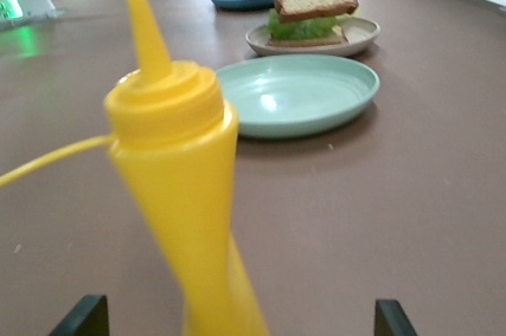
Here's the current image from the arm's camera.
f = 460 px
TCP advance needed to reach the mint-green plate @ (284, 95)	364 mm
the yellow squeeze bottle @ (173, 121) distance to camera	139 mm
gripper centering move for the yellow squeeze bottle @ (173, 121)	left 20 mm and up 68 mm
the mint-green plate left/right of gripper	right
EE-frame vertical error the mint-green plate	up 70 mm
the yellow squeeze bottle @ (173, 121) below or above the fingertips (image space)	above
